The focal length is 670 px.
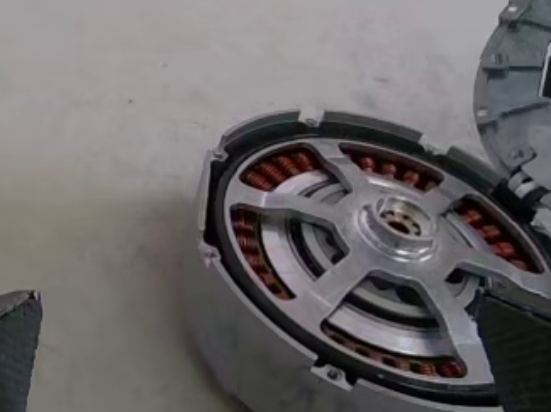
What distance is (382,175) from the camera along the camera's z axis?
0.637ft

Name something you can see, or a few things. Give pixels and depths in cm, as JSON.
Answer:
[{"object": "spoked rotor", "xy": [389, 236], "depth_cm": 16.5}]

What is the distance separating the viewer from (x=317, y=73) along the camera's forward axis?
292mm

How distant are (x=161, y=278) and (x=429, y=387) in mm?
71

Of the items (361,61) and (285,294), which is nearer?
(285,294)

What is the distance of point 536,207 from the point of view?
18.9 cm

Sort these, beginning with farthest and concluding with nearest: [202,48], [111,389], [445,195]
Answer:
1. [202,48]
2. [445,195]
3. [111,389]

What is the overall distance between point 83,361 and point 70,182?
6.4 cm

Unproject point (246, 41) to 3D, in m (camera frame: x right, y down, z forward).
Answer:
(-0.013, -0.071, 0.294)

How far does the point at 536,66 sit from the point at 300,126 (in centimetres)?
6.4

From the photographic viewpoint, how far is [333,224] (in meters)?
0.166

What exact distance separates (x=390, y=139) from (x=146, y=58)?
104 mm

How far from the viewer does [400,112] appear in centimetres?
28.6

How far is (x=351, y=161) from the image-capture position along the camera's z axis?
0.630 feet

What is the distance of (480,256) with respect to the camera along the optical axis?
173mm

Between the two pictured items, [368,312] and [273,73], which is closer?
[368,312]

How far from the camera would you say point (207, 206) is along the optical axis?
0.168 meters

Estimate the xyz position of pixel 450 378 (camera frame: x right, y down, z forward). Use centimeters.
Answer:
(3.5, 3.5, 13.9)
